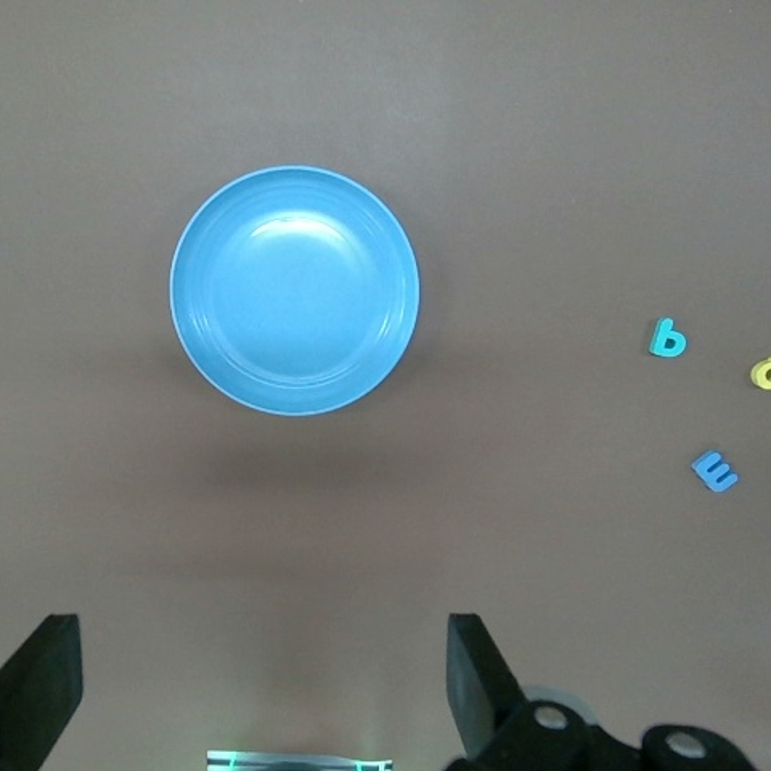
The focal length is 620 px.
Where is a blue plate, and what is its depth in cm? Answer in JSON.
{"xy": [294, 281], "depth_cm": 50.8}
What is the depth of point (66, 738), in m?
0.643
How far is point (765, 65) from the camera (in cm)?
46.4
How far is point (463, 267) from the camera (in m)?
0.508
